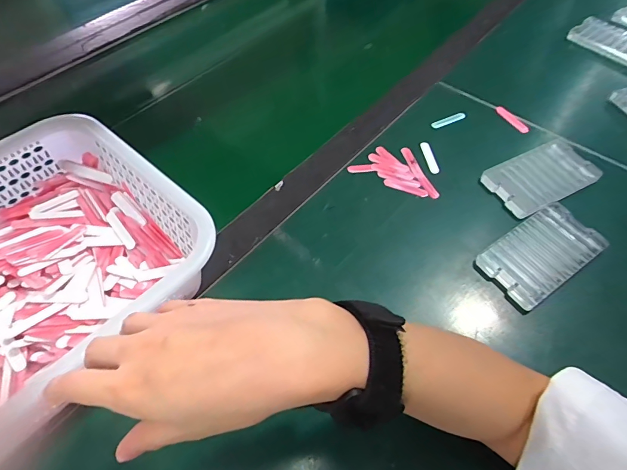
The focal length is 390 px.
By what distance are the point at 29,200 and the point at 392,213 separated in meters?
0.383

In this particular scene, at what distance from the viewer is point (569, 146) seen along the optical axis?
41.4 cm

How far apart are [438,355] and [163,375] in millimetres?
151

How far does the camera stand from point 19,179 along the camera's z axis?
1.309 ft

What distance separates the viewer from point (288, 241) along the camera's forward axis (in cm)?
40.3

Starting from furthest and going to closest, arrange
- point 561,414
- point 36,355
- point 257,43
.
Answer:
point 257,43 → point 36,355 → point 561,414

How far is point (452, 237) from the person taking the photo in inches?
15.78

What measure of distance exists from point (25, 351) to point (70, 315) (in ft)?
0.128

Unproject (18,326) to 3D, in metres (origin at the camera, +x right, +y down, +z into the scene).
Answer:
(-0.245, 0.076, 0.322)

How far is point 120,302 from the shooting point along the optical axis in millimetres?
341

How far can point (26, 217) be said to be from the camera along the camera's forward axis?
0.376 meters

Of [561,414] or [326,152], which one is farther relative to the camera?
[326,152]

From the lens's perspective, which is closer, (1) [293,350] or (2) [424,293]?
(1) [293,350]

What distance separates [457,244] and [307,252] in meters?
0.152

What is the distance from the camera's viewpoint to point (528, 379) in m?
0.250

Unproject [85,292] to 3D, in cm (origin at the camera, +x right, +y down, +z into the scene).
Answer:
(-20.1, 5.1, 34.2)

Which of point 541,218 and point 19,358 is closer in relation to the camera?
point 19,358

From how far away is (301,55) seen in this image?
6.332ft

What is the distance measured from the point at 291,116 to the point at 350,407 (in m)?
2.286

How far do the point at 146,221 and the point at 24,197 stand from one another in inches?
5.31

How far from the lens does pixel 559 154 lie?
0.414 metres

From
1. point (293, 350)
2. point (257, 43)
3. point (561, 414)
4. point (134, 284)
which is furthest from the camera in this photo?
point (257, 43)

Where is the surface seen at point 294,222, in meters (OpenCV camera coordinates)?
(-0.021, -0.013, 0.417)
